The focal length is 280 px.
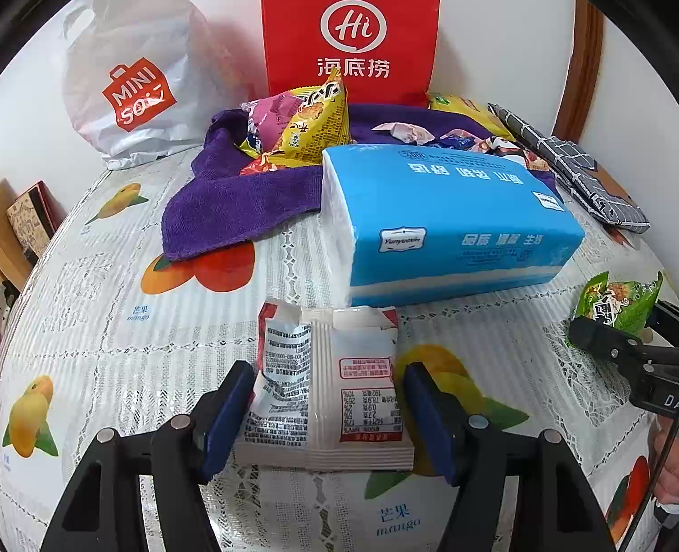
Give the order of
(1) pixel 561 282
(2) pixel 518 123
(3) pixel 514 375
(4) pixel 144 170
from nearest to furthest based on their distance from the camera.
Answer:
(3) pixel 514 375, (1) pixel 561 282, (4) pixel 144 170, (2) pixel 518 123

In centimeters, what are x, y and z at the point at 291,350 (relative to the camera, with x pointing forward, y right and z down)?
(11.1, -2.0, 3.1)

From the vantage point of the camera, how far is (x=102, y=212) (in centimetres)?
21.5

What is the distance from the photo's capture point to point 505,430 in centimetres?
9.7

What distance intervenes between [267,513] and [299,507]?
0.013m

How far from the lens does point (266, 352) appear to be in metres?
0.108

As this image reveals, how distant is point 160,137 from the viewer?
278 millimetres

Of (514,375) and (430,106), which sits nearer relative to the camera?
(514,375)

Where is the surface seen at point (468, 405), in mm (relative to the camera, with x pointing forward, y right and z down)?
(108, 61, 59)

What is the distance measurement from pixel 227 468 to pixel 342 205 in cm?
11.9

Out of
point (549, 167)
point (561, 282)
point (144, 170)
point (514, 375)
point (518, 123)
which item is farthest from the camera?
point (518, 123)

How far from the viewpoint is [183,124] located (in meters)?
0.276

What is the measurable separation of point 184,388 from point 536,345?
19.2 cm

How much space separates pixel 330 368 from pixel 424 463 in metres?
0.056

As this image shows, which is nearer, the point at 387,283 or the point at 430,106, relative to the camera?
the point at 387,283

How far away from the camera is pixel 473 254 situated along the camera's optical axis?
0.118 m

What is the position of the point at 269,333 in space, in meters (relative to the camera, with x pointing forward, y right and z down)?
(0.112, -0.029, 0.024)

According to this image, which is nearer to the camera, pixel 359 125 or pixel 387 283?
pixel 387 283

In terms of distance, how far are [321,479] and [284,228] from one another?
151mm

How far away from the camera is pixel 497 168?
0.470 feet

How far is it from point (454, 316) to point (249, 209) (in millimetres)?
138

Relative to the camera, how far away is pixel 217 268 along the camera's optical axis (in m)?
0.160

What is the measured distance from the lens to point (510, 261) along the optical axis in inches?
5.03
